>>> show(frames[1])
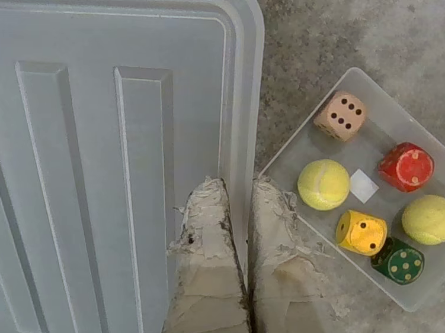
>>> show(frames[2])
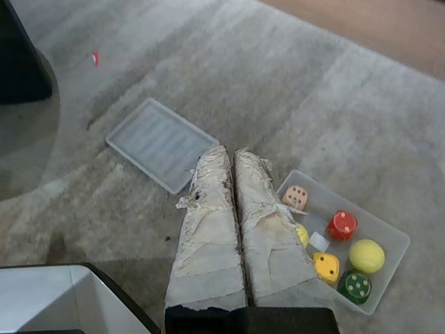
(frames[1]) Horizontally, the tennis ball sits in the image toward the right.
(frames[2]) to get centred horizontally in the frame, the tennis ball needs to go left.
